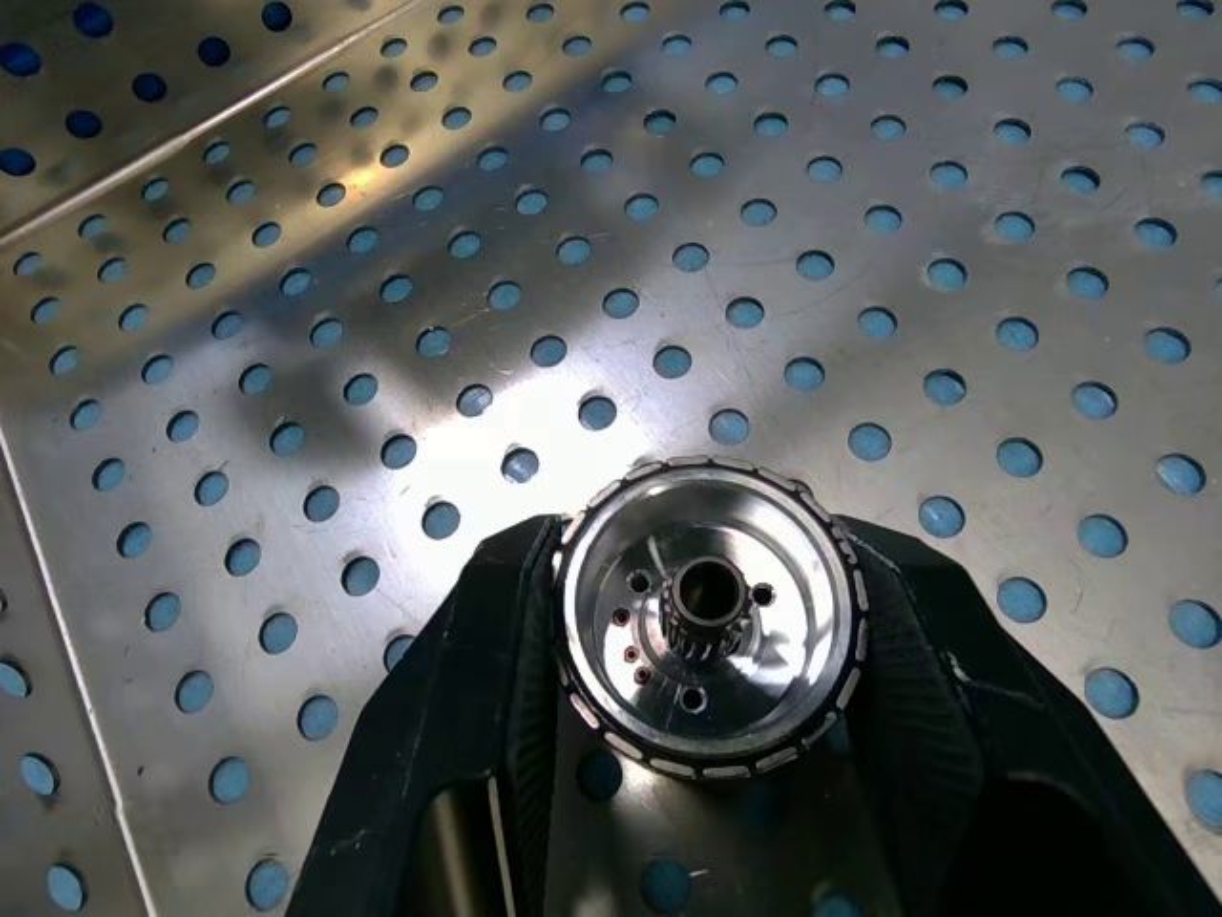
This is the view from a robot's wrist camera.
1. The metal roller — how wide is it in reality?
Approximately 3.3 cm.
2. Along the viewing direction, how far away is the metal roller?
Approximately 8.9 cm.
